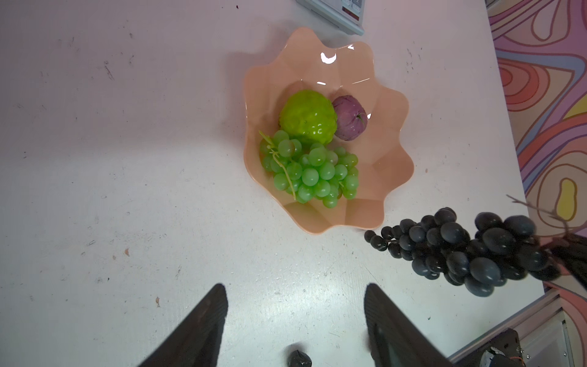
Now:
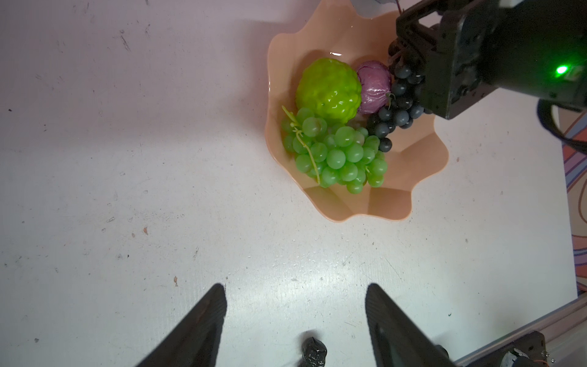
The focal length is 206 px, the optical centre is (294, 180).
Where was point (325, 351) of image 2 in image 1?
[309, 363]
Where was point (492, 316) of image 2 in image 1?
[468, 317]
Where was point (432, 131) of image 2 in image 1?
[398, 143]
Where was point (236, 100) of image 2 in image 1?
[217, 123]
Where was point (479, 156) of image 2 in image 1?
[445, 167]
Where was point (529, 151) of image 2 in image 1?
[489, 160]
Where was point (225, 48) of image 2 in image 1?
[206, 76]
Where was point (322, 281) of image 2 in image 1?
[304, 293]
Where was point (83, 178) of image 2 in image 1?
[63, 202]
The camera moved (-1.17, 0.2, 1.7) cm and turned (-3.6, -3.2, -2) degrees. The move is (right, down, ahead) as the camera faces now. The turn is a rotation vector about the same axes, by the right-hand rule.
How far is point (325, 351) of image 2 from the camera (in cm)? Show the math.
In image 1: (309, 363)
Lens distortion: small, but non-square pixels can throw off triangulation
Depth ≈ 26.7 cm
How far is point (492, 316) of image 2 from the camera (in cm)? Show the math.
In image 1: (468, 317)
Lens distortion: small, but non-square pixels can throw off triangulation
Depth ≈ 38.0 cm
